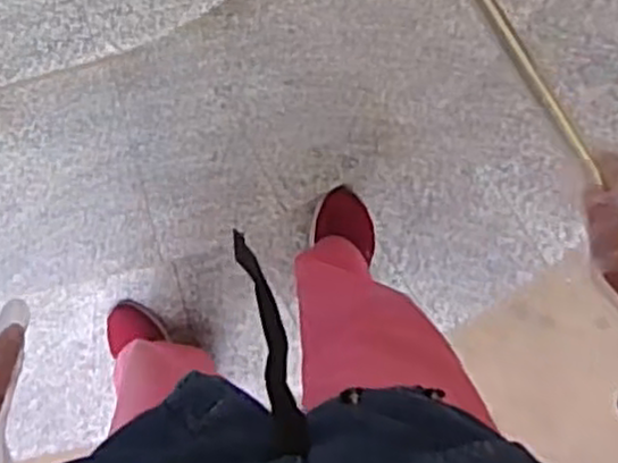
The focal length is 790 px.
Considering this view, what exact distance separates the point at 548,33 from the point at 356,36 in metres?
0.346

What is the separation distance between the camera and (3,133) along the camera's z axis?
115.4 cm

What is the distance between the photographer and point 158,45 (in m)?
1.149

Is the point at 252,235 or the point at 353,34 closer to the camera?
the point at 353,34

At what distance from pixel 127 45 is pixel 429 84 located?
0.456 meters

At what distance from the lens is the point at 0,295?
1.183 m

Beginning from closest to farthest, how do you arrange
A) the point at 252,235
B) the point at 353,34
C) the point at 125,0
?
1. the point at 125,0
2. the point at 353,34
3. the point at 252,235

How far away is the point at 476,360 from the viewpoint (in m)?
1.431

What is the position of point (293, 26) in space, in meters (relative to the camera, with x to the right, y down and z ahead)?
(-0.023, -0.304, 1.169)

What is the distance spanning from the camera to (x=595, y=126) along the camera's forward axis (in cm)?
138.4

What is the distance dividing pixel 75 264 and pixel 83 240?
4.2 cm

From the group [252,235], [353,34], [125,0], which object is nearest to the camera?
[125,0]

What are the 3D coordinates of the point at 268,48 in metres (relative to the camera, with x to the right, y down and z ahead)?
(-0.060, -0.273, 1.170)

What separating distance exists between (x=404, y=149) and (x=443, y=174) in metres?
0.074

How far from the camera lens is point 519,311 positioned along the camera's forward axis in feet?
4.645

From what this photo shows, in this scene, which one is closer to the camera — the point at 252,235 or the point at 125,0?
the point at 125,0

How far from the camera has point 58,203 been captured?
1178 millimetres

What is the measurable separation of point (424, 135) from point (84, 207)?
563 mm

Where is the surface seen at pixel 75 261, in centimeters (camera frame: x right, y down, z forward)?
(-36.1, 4.9, 119.6)

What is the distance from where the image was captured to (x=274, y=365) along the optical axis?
0.507 m

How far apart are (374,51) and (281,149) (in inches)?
7.77

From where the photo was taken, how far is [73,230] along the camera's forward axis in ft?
3.895
